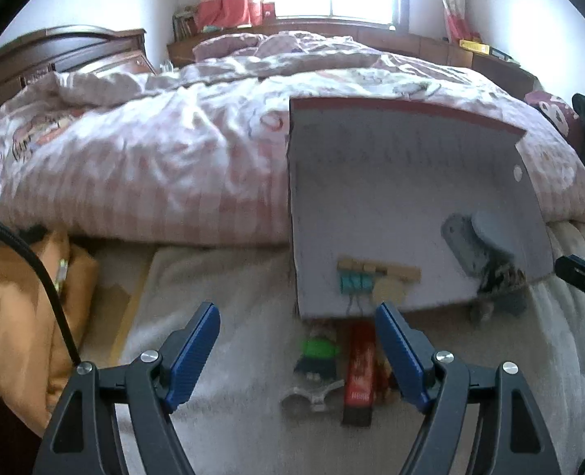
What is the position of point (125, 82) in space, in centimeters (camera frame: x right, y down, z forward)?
(-39.0, -36.1, 40.4)

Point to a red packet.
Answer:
(359, 369)

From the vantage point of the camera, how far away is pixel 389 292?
196 millimetres

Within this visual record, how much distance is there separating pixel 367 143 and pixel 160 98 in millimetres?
363

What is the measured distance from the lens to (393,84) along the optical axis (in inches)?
13.15

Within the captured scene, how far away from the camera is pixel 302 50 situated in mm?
719

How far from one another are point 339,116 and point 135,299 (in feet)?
0.91

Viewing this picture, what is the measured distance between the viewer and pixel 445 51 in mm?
1506

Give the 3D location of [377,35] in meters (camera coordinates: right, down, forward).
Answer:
(0.745, -1.793, 1.586)

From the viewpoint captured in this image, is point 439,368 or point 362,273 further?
point 362,273

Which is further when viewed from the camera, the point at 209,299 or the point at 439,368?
the point at 209,299

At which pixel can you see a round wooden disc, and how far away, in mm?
(389, 292), 196 mm

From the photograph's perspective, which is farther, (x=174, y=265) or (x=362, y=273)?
(x=174, y=265)

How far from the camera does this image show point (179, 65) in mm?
1604

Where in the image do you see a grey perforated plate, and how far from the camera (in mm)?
(464, 249), 210 mm

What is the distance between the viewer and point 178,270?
0.791 ft

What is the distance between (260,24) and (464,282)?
8.082 feet

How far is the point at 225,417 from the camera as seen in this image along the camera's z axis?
14.7cm

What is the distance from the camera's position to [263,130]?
0.26 metres

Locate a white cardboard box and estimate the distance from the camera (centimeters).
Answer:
(393, 157), 25.0 centimeters

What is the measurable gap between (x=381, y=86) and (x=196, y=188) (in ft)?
1.08

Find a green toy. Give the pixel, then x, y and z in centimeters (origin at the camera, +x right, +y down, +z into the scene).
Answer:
(319, 349), at (2.0, 8.1, 16.9)
